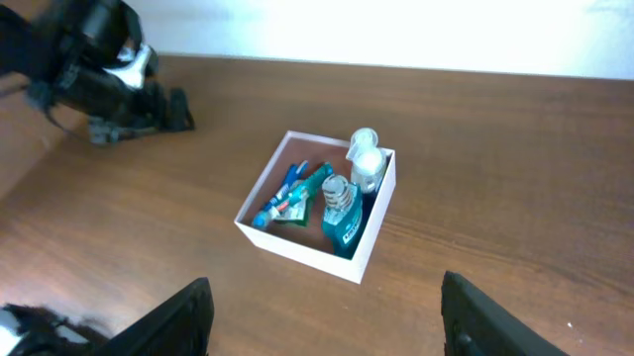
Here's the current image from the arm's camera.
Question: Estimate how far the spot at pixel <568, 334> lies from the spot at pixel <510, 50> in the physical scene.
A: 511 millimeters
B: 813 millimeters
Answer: A

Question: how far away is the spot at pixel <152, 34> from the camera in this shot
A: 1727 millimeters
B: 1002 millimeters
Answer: B

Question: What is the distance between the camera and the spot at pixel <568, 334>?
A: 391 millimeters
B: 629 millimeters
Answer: A

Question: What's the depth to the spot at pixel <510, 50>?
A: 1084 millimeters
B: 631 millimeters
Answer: B

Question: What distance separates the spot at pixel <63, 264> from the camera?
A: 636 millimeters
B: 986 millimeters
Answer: A

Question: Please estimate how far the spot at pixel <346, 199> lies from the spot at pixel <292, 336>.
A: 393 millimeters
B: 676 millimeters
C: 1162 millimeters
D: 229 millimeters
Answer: D

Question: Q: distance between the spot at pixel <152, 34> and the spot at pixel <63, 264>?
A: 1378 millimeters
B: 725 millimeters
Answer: B

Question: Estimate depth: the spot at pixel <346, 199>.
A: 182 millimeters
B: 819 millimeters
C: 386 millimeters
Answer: C

